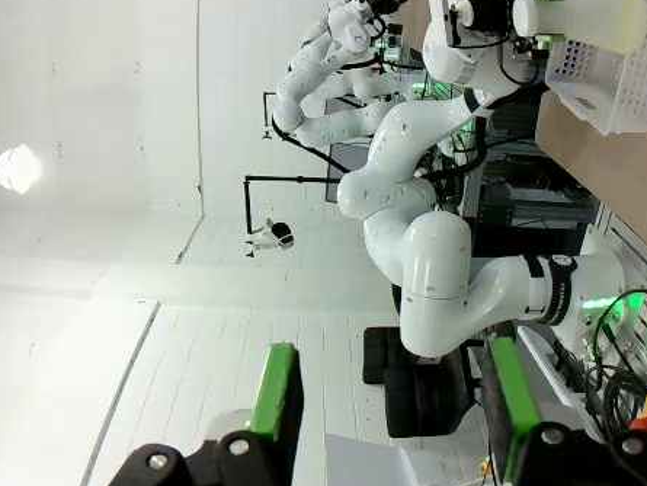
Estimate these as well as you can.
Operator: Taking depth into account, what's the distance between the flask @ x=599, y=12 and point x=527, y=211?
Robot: roughly 1.59 m
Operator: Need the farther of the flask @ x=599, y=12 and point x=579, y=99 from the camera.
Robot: point x=579, y=99
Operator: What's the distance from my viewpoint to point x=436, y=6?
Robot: roughly 0.66 m
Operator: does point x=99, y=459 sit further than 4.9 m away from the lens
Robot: nope
